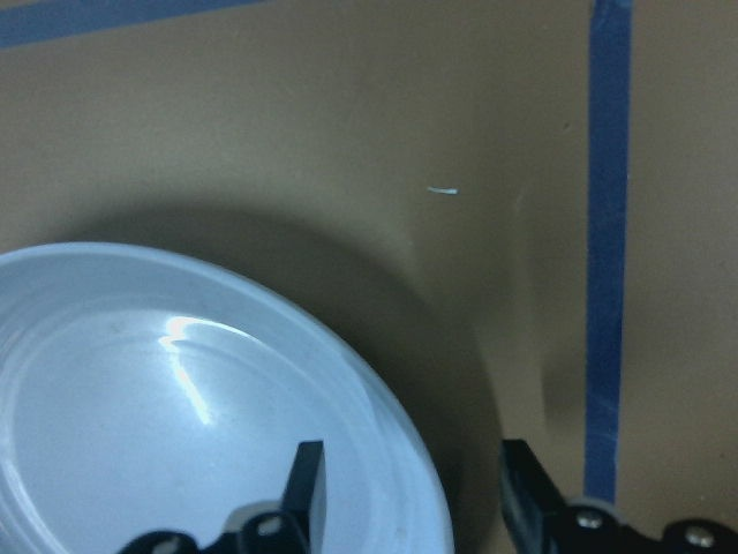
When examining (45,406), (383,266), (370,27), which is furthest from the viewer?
(45,406)

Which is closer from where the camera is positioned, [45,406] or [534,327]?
[534,327]

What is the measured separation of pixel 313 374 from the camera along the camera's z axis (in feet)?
0.556

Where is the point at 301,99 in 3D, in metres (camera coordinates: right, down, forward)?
(-0.019, -0.049, 0.148)

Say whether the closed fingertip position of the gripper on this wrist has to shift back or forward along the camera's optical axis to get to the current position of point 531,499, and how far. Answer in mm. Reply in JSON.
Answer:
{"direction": "back", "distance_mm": 35}

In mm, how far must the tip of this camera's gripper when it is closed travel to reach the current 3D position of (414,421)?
19

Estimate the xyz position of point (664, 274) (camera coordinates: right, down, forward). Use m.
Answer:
(0.081, -0.001, 0.149)

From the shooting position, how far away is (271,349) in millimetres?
170

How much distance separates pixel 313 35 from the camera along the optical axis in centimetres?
14.3

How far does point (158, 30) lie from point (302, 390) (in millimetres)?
114

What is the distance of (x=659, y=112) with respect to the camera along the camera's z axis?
0.445ft

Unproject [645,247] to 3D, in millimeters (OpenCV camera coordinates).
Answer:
(75, -8, 147)

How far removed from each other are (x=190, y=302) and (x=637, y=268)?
0.132 metres

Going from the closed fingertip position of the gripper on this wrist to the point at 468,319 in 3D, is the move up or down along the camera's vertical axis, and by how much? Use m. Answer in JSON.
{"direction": "up", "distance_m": 0.045}

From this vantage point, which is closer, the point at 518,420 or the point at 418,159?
the point at 418,159

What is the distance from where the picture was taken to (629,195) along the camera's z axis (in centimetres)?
14.3

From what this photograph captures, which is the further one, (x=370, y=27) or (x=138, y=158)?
(x=138, y=158)

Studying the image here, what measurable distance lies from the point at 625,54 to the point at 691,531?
10.8 centimetres

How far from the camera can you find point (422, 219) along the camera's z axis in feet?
0.506

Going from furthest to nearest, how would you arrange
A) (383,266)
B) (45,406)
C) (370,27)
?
(45,406) → (383,266) → (370,27)

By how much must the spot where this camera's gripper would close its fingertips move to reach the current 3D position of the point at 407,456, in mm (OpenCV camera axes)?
(-1, -3, 4)

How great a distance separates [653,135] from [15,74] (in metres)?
0.181

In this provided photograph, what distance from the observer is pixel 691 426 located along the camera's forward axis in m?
0.162

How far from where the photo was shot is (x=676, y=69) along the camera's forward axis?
0.132m

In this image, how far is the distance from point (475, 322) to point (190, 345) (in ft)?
0.299

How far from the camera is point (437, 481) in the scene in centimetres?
16.2

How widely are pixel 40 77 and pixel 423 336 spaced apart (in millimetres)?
138
